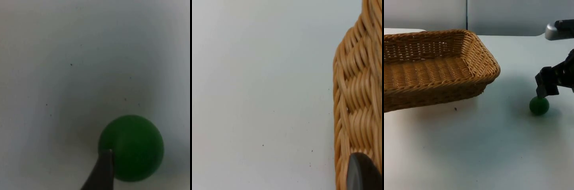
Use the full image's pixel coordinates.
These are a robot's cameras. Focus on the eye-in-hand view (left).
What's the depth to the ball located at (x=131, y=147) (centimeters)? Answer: ~15.2 cm.
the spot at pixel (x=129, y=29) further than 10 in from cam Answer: Nope.
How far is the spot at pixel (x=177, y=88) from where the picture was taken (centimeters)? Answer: ~19.0 cm.
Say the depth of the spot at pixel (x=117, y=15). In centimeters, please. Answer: ~20.3 cm.
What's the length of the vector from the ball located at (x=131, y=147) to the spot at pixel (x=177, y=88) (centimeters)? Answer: ~6.8 cm.
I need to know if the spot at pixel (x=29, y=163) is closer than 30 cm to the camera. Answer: Yep.
